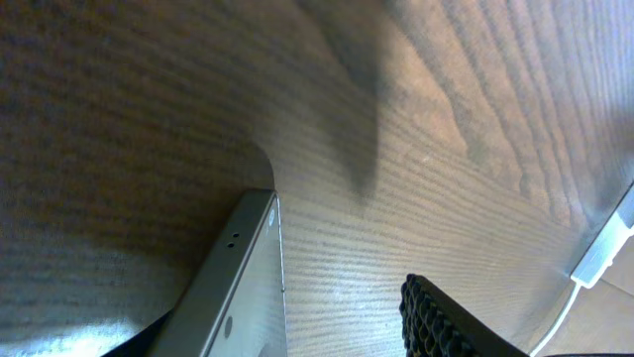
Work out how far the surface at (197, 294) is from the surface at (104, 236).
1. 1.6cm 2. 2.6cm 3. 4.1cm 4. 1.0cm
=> 2
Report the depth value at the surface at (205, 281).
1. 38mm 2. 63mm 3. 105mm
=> 2
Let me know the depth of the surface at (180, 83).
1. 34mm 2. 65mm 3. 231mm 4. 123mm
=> 2
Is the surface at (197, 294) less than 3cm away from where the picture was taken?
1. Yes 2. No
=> 2
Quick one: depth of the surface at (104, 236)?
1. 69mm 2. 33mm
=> 1
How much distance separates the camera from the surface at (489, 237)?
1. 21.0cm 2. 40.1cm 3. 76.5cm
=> 1
